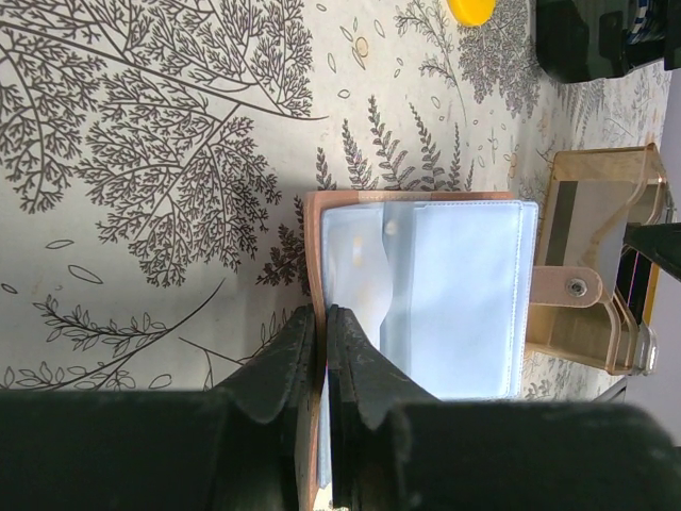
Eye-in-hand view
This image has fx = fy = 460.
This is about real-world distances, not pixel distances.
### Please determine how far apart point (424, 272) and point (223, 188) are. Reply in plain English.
Around 9cm.

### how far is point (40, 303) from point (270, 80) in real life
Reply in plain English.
Close to 9cm.

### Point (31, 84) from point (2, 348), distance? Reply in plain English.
Looks like 6cm.

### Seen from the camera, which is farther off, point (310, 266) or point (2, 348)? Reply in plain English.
Point (310, 266) is the farther one.

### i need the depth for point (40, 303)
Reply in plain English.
11cm, roughly.

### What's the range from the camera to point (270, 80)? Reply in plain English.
It's 15cm away.

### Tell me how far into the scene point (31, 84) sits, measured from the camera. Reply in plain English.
Around 10cm.

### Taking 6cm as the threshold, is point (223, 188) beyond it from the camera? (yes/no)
yes

